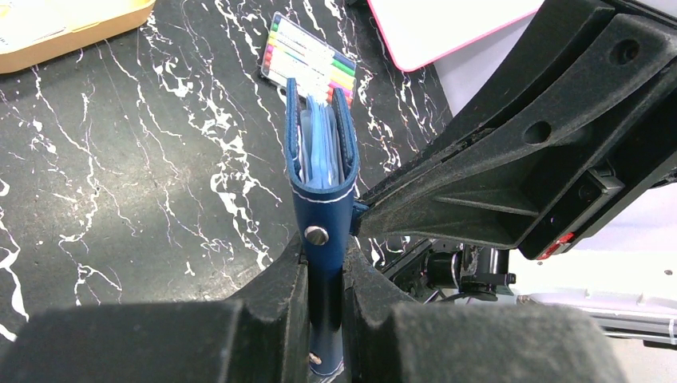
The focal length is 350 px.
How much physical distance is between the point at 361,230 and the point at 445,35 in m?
0.526

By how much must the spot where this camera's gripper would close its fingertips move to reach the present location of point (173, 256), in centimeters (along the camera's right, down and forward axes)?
(-15.8, 4.5, 19.8)

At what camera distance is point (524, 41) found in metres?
0.133

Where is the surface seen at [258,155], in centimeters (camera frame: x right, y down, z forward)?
(-9.1, -4.9, 42.5)

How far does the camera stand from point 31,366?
0.096ft

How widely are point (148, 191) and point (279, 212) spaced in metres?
0.149

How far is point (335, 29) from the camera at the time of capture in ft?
1.794

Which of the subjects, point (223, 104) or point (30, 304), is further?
point (223, 104)

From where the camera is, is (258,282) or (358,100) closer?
(258,282)

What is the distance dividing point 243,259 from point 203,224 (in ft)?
0.197

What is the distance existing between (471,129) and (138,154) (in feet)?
1.058

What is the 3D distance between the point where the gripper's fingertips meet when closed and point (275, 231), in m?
0.283

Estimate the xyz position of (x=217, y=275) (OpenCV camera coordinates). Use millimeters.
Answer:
(-124, 87, 371)

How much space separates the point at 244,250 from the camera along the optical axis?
39.5cm

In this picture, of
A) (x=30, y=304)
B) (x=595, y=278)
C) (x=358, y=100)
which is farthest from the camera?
(x=358, y=100)

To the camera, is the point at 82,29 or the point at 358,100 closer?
the point at 82,29

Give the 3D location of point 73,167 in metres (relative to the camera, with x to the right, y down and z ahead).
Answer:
(-0.233, -0.024, 0.307)

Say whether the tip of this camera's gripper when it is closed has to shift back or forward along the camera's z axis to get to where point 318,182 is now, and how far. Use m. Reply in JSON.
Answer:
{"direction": "back", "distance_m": 0.058}

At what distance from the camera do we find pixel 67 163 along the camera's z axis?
0.305 meters

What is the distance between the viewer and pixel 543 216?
0.151 metres

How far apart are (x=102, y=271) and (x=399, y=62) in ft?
1.680

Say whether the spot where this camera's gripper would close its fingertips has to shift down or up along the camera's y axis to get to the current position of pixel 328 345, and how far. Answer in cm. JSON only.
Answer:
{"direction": "down", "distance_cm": 3.8}

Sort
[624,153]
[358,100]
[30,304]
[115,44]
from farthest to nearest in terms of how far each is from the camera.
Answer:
[358,100] > [115,44] > [30,304] > [624,153]

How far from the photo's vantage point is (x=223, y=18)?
0.426m

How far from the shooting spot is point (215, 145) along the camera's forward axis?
1.292 feet

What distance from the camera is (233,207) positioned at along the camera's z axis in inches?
15.53

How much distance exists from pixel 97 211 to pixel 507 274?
479 millimetres
